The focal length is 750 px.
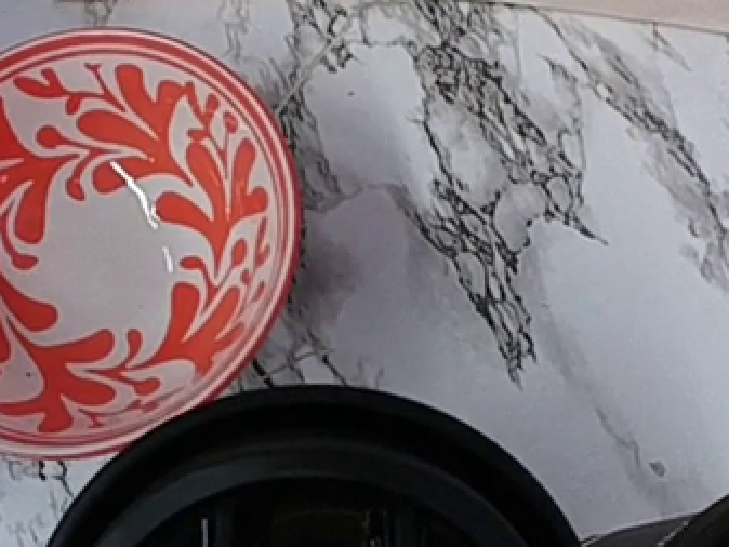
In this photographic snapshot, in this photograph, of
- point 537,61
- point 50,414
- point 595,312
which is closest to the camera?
point 50,414

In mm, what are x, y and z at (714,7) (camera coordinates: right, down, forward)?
(140, -106, 263)

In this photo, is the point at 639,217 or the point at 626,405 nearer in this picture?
the point at 626,405

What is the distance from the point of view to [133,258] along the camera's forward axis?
0.704ft

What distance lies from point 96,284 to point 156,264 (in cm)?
1.9

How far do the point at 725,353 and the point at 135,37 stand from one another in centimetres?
21.3

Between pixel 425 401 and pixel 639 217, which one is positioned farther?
pixel 639 217

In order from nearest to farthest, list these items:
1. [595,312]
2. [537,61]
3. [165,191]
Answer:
[165,191]
[595,312]
[537,61]

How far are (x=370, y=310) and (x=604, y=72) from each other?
13.1 centimetres

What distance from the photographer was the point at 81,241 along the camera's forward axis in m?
0.214

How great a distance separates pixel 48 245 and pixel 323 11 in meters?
0.130

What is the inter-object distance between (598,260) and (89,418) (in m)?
0.167

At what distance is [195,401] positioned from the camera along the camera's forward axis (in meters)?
0.162

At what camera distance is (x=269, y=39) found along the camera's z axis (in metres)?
0.259

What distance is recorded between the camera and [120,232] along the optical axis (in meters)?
0.216

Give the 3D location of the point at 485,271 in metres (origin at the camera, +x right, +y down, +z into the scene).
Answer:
(0.039, -0.001, 0.238)

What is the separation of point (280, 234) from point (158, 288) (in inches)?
2.10

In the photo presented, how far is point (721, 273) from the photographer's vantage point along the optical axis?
0.809 ft

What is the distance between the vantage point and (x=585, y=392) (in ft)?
0.750

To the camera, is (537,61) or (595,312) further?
(537,61)

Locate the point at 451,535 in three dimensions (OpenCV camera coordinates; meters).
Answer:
(0.012, 0.036, 0.098)

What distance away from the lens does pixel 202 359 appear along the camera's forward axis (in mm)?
190

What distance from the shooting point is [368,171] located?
0.245m
